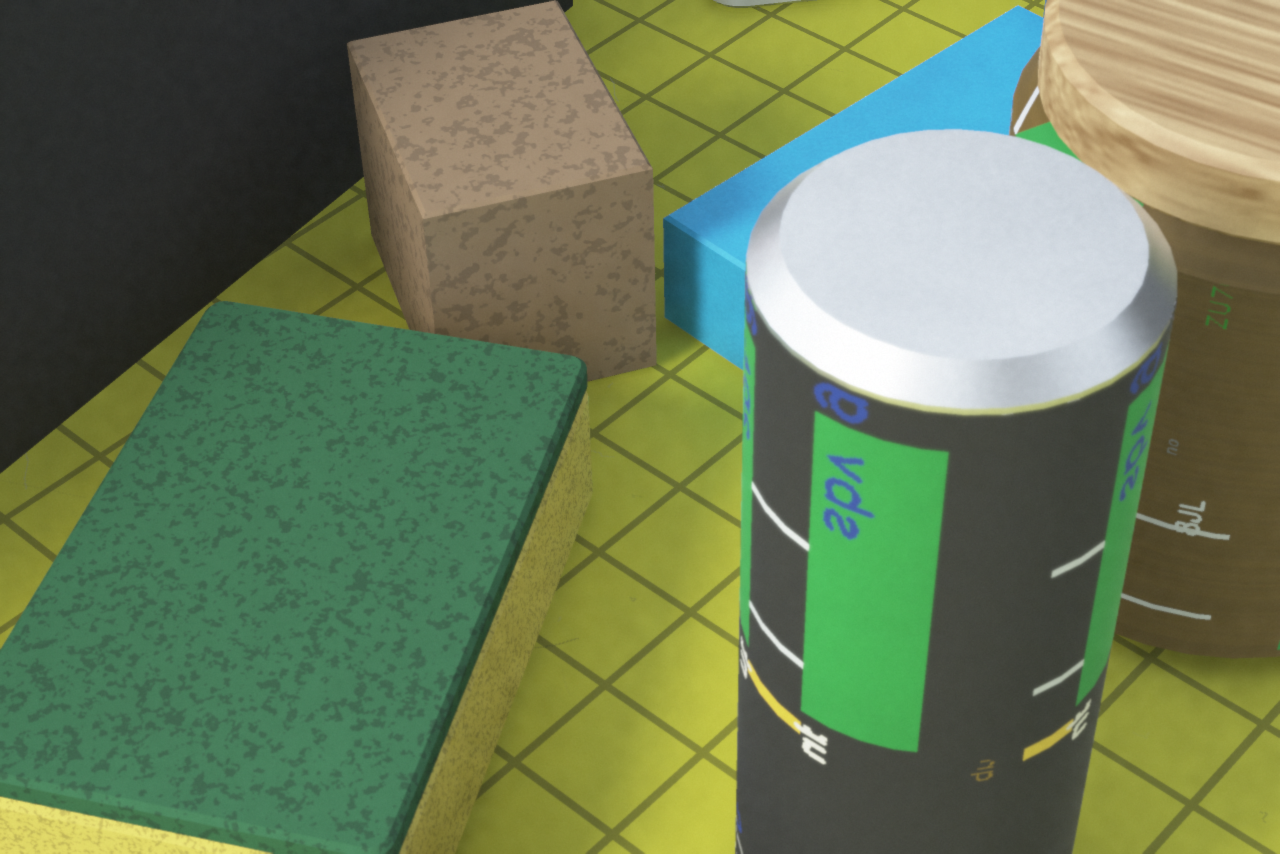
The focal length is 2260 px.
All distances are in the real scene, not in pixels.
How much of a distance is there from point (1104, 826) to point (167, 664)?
0.156m

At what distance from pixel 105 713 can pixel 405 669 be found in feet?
0.154

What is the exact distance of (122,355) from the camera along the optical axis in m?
0.461

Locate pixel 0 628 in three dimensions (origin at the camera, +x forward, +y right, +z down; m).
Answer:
(0.414, -0.117, 0.037)

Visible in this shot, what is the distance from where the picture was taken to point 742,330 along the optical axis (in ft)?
1.485

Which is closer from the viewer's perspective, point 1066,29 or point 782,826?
point 782,826

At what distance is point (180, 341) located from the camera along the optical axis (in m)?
0.471

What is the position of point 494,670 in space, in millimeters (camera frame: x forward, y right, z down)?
(379, -24, 41)

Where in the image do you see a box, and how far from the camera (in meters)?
(508, 188), 0.422 meters

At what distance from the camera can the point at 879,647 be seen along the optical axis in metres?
0.293

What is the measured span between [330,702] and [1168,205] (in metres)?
0.150

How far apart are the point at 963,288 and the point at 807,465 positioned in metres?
0.029

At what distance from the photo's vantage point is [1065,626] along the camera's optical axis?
0.294 m

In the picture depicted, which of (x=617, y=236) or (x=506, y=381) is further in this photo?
(x=617, y=236)

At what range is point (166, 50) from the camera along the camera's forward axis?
1.435 ft

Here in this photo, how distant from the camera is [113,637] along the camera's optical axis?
0.365m

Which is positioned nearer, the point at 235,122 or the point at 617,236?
the point at 617,236

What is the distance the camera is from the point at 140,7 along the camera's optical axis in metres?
0.426
